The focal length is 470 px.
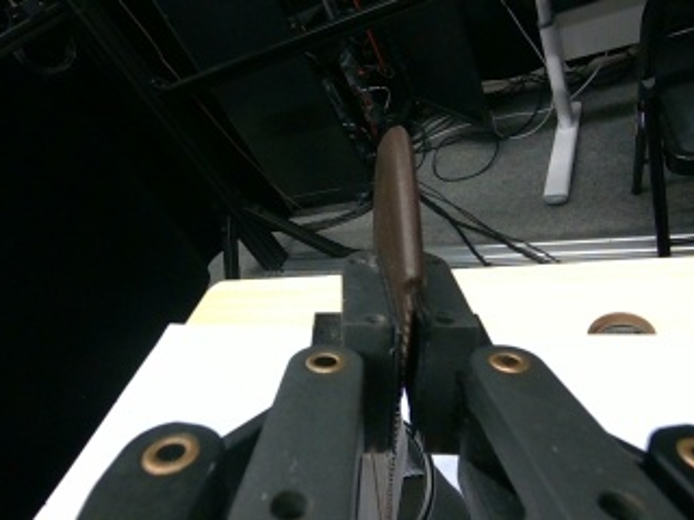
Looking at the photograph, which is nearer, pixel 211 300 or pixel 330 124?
pixel 211 300

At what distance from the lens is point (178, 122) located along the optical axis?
1.390m

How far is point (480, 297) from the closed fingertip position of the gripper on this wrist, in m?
0.379

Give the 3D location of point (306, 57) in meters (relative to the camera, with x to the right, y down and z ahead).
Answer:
(-0.121, -0.614, 1.423)

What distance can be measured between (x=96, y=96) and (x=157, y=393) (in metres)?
1.101

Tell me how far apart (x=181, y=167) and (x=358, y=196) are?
2.147 feet

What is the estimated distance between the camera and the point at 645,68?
29.31 inches

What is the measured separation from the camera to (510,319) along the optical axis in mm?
436

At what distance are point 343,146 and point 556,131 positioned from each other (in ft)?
2.366

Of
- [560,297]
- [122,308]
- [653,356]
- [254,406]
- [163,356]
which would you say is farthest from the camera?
[122,308]

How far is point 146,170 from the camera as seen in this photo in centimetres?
149.3

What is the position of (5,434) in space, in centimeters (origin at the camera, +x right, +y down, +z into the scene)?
(-79.3, 40.6, 109.3)

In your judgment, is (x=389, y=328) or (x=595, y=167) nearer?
(x=389, y=328)

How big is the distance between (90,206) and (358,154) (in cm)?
89.9

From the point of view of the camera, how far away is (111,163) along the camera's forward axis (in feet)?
4.531

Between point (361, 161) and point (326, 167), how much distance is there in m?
0.129

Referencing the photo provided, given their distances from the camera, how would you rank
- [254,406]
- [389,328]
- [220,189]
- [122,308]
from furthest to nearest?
[220,189]
[122,308]
[254,406]
[389,328]

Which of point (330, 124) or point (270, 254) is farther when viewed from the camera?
point (270, 254)

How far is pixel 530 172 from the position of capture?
154.5cm

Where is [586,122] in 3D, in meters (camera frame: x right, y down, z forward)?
(0.819, -0.471, 1.597)

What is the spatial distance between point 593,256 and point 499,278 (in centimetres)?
88.1

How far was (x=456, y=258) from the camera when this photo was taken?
4.689ft

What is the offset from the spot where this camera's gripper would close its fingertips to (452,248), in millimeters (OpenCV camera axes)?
(318, -44, 1359)

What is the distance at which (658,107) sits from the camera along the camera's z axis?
81.2 centimetres

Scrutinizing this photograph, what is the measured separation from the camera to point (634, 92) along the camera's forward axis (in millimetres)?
1586

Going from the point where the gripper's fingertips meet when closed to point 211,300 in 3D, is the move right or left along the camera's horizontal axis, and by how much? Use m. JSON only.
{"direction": "left", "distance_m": 0.207}

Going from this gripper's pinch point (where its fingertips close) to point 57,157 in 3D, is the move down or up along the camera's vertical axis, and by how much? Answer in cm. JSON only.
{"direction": "up", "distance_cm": 27.7}
